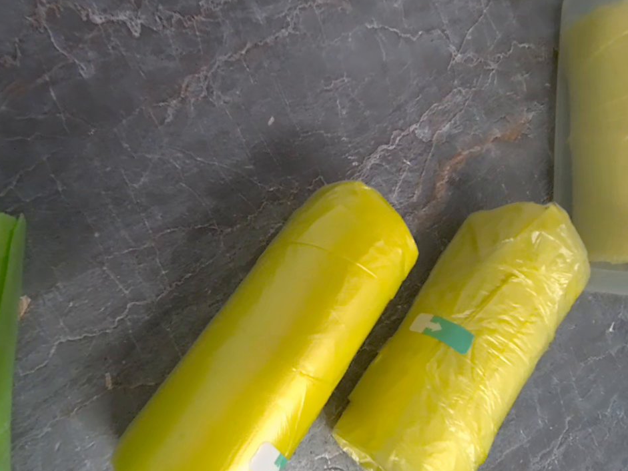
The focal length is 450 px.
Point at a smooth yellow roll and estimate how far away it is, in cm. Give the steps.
Pixel: (264, 365)
Edge pixels: (209, 324), (326, 402)
Size in the image = sqrt((326 - 209)**2 + (402 - 324)**2) = 141 px
Physical size ~ 4.8 cm
Depth = focal length * physical size / size in the image = 450 * 4.8 / 141 = 15.3 cm
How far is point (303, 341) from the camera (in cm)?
15.4
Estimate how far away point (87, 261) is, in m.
0.167
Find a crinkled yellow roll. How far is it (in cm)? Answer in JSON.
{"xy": [461, 359], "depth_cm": 18.2}
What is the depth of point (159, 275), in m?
0.178
